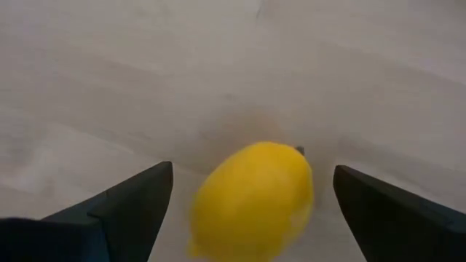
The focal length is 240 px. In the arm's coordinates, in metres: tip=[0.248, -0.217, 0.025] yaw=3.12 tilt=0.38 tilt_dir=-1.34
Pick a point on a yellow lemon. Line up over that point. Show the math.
Yellow lemon: at (253, 200)
Spot straight below the gripper: (257, 172)
Error right in the picture ≈ -0.001 m
Error up in the picture ≈ -0.010 m
Picture right, in the arm's axes = (cos(yaw), sin(yaw)) = (cos(3.12), sin(3.12)) = (-1.000, 0.022)
Picture up, in the arm's axes = (-sin(yaw), cos(yaw)) = (-0.022, -1.000)
Move = error right × picture right + error up × picture up = -0.001 × (-1.000, 0.022) + (-0.010) × (-0.022, -1.000) = (0.001, 0.010) m
New position = tip + move = (0.248, -0.217) + (0.001, 0.010) = (0.249, -0.207) m
Length of the move = √(0.001² + 0.010²) = 0.010 m
Lined up before the move (within 0.02 m)? 0.010 < 0.02, so yes
